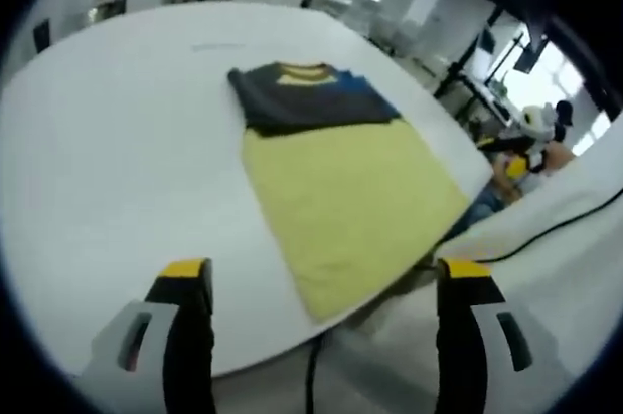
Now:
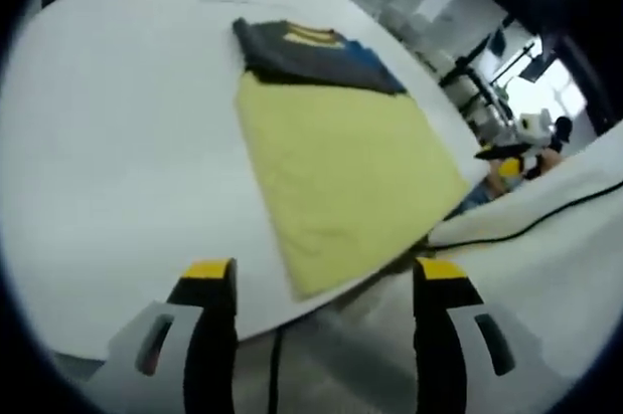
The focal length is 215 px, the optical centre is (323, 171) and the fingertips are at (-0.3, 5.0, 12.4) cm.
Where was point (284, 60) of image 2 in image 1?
[282, 111]
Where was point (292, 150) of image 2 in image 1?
[298, 198]
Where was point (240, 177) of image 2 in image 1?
[252, 226]
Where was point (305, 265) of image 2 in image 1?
[318, 294]
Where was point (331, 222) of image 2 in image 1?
[338, 256]
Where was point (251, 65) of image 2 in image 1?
[251, 122]
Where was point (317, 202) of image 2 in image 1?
[324, 241]
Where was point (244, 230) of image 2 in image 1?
[263, 272]
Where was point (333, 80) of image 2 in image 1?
[330, 122]
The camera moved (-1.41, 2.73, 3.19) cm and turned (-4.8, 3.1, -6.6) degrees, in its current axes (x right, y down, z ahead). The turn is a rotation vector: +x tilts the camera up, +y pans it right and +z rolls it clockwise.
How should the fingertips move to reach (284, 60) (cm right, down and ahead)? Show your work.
Match in image 1: (282, 111)
Lens distortion: too large to triangulate
Estimated depth ≈ 26.7 cm
Right of the camera ≈ -5.5 cm
Down from the camera ≈ -15.4 cm
From the fingertips = (right, down, depth) − fingertips = (-5.5, -15.4, 26.7) − (-0.3, 5.0, 12.4) = (-5.2, -20.4, 14.3) cm
Would closing now pinch that exact spot? no
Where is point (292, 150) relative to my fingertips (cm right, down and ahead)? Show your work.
Match in image 1: (298, 198)
Lens distortion: small
Corrected for the turn = (298, 198) rotated by (4.8, -3.1, 6.6) degrees = (284, 176)
Shift in y = 176 − 150 = 26 px
Pixels from centre = 176 − 171 = 5 px
Depth = (focal length × move down − pixels from centre × move ahead) / shift = (215 × 2.73 − 5 × 3.19) / 26 = (586.95 − 15.95) / 26 = 571 / 26 = 22.0 cm
Right of the camera = (x − centre x) × depth / focal length = (292 − 323) × 22.0 / 215 = -3.2 cm
Down from the camera = (y − centre y) × depth / focal length = (150 − 171) × 22.0 / 215 = -2.1 cm
From the fingertips = (right, down, depth) − fingertips = (-3.2, -2.1, 22.0) − (-0.3, 5.0, 12.4) = (-2.9, -7.1, 9.6) cm
Would closing now pinch that exact spot? no
